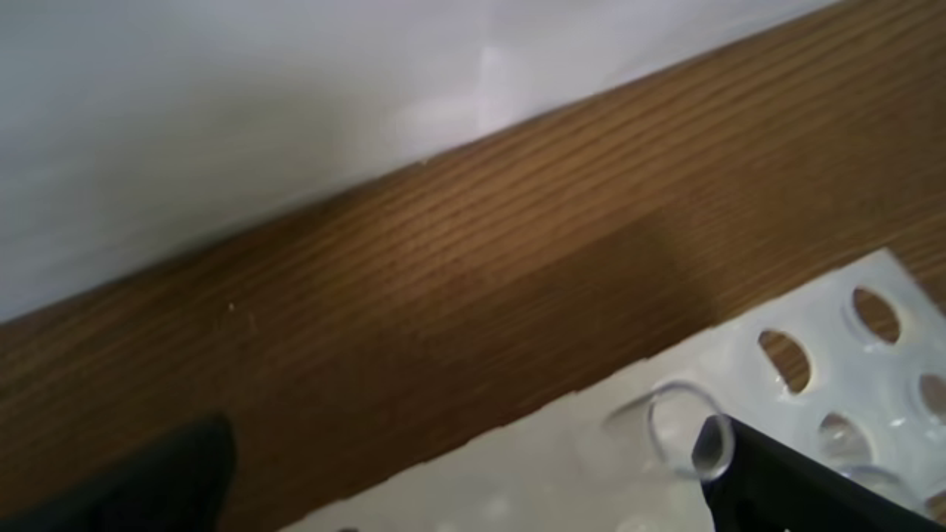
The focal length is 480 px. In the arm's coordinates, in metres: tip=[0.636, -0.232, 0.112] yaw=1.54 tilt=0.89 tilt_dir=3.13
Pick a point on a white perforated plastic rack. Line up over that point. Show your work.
White perforated plastic rack: at (529, 481)
Going straight down, the gripper lands at: (466, 451)
Gap right in the image ≈ 0.015 m
Gap up in the image ≈ -0.007 m
Image right, in the arm's axes = (cos(yaw), sin(yaw)) = (cos(1.54), sin(1.54)) = (0.031, 1.000)
Image up, in the arm's axes = (-sin(yaw), cos(yaw)) = (-1.000, 0.031)
Move = gap right · image right + gap up · image up = 0.015 · (0.031, 1.000) + (-0.007) · (-1.000, 0.031) = (0.007, 0.015) m
New position = tip + move = (0.636, -0.232) + (0.007, 0.015) = (0.643, -0.217) m
Length of the move = √(0.007² + 0.015²) = 0.017 m
Lined up before the move (within 0.02 m)? 0.017 < 0.02, so yes
